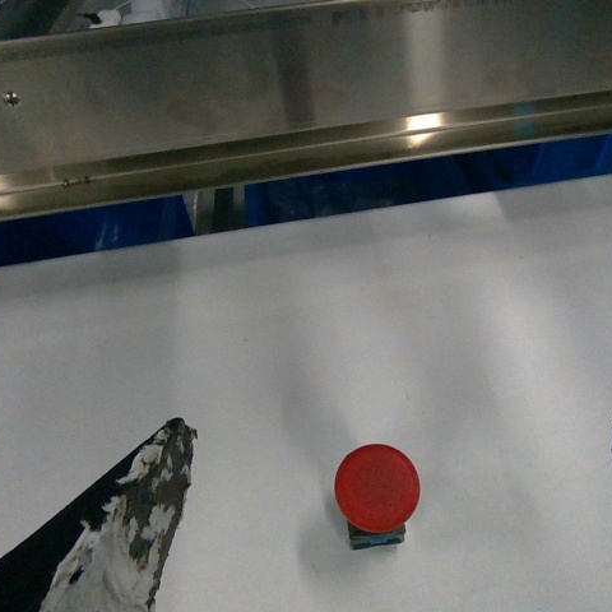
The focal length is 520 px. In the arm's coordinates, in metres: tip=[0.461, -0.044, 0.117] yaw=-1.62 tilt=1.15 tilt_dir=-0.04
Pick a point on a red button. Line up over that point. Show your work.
Red button: at (376, 490)
Going straight down, the gripper lands at: (399, 584)
Gap right in the image ≈ -0.009 m
Gap up in the image ≈ 0.029 m
Image right, in the arm's axes = (cos(yaw), sin(yaw)) = (cos(-1.62), sin(-1.62)) = (-0.049, -0.999)
Image up, in the arm's axes = (-sin(yaw), cos(yaw)) = (0.999, -0.049)
Move = gap right · image right + gap up · image up = -0.009 · (-0.049, -0.999) + 0.029 · (0.999, -0.049) = (0.029, 0.008) m
Goal = tip + move = (0.461, -0.044) + (0.029, 0.008) = (0.490, -0.036) m
Length of the move = √(0.029² + 0.008²) = 0.030 m
Lined up before the move (within 0.02 m)? 0.030 ≥ 0.02, so no
